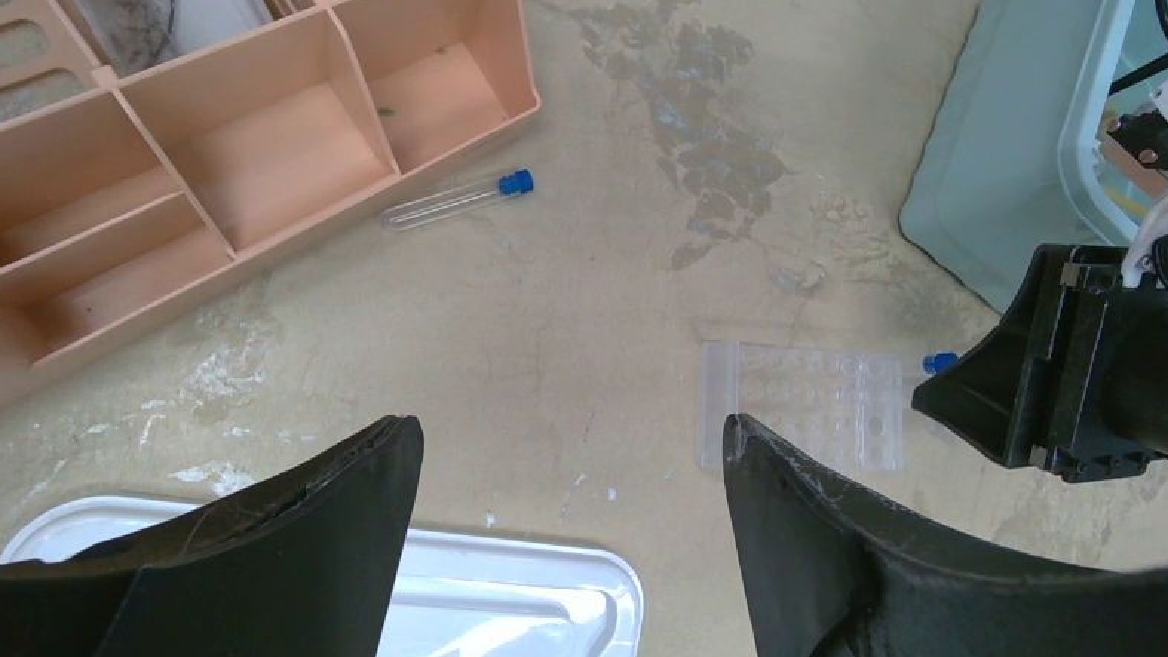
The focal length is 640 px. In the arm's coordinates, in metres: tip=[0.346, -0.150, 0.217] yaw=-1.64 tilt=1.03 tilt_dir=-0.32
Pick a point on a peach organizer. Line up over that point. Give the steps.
Peach organizer: pixel (261, 160)
Where the gripper would land: (440, 422)
Error right in the image ≈ -0.089 m
Error up in the image ≈ 0.117 m
Image right, in the arm's axes = (cos(yaw), sin(yaw)) = (cos(-1.64), sin(-1.64)) = (-0.069, -0.998)
Image up, in the arm's axes = (-sin(yaw), cos(yaw)) = (0.998, -0.069)
Move = error right · image right + error up · image up = -0.089 · (-0.069, -0.998) + 0.117 · (0.998, -0.069) = (0.123, 0.081) m
Target = tip + move = (0.346, -0.150) + (0.123, 0.081) = (0.469, -0.069) m
Distance to move = √(0.123² + 0.081²) = 0.147 m
Already lined up (within 0.02 m)? 0.147 ≥ 0.02, so no
